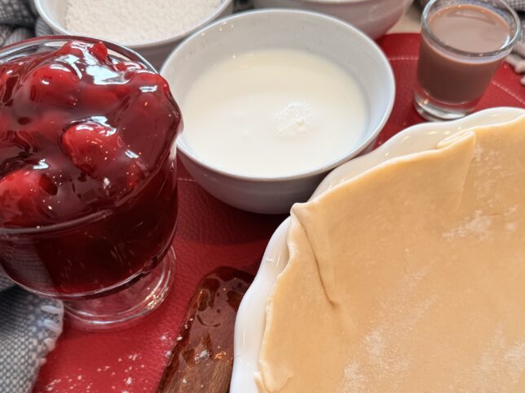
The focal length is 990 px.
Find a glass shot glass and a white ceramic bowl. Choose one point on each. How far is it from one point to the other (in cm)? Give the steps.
Glass shot glass: at (460, 52), depth ≈ 49.7 cm
White ceramic bowl: at (279, 37), depth ≈ 51.9 cm
Difference in the image plane ≈ 9.0 cm
Depth difference = 51.9 - 49.7 = 2.2 cm
Straight-line distance = √(difference in the image plane² + depth difference²) = √(9.0² + 2.2²) = 9.3 cm
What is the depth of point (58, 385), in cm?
45.8
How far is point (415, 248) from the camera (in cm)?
44.5
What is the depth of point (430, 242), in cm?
44.7
